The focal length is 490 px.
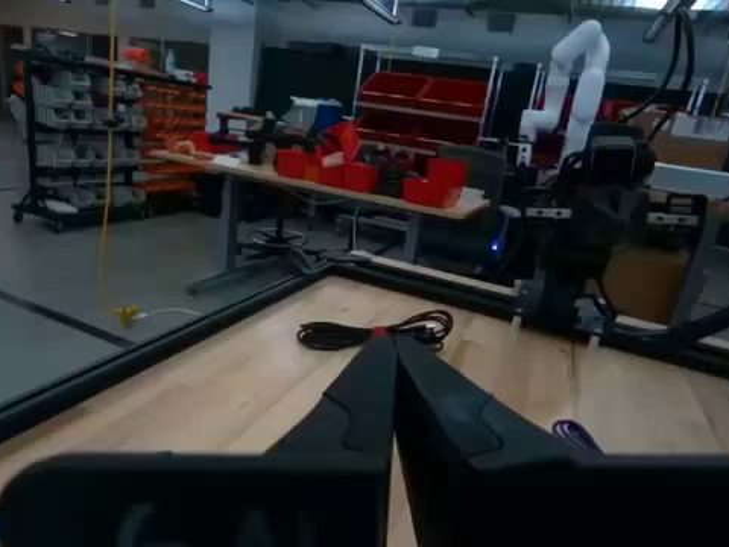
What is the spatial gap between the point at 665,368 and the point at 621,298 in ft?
6.108

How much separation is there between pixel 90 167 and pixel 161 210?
0.872m

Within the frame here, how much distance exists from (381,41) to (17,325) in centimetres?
447.9

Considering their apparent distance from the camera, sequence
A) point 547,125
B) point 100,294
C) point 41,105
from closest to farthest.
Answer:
point 547,125, point 100,294, point 41,105

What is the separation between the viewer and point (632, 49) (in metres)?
4.729

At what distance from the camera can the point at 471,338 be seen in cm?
68.3

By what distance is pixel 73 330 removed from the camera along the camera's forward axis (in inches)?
99.30

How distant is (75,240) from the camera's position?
394.3cm

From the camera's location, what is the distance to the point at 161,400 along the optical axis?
0.426 m

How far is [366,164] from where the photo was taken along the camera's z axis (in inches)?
101.14

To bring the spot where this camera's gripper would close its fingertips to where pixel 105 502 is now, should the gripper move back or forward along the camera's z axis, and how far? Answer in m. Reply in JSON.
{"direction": "back", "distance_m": 0.076}

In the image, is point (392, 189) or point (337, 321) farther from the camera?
point (392, 189)

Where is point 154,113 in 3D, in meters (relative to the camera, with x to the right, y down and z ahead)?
(-2.175, -1.655, 5.028)

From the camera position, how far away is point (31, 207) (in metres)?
4.225

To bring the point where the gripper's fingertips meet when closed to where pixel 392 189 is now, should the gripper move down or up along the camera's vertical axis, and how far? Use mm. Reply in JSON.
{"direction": "up", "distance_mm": 451}

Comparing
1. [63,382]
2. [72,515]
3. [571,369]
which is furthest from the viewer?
[571,369]

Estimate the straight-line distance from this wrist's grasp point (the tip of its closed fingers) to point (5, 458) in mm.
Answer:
357

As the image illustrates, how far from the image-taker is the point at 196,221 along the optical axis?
5178 mm

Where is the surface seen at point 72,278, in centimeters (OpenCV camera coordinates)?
(-192.4, 3.5, 317.6)

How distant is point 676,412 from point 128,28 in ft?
20.823

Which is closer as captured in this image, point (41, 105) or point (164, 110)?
point (41, 105)

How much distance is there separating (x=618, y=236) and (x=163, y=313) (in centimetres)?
278.5

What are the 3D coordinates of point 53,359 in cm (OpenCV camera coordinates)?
(-143.6, 39.7, 222.3)

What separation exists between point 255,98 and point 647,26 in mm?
4084

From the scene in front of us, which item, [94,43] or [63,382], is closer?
[63,382]

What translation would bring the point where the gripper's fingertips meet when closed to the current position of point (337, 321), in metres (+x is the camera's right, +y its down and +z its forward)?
(-0.044, 0.045, 0.557)

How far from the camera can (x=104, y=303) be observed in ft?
9.491
